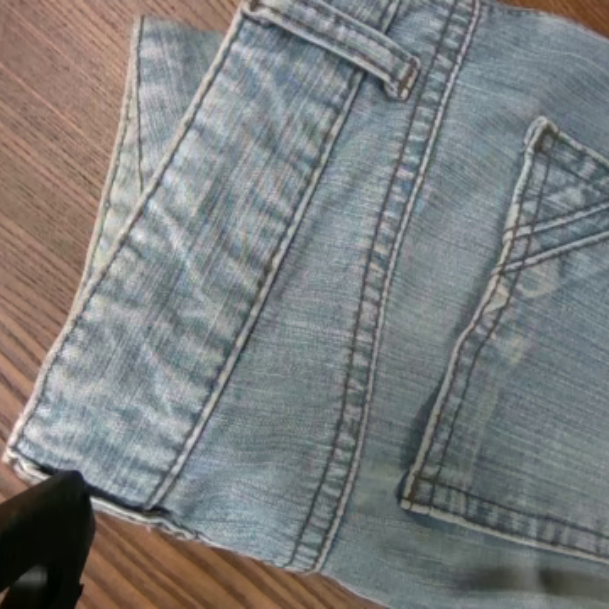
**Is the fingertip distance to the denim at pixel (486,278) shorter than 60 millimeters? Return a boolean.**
False

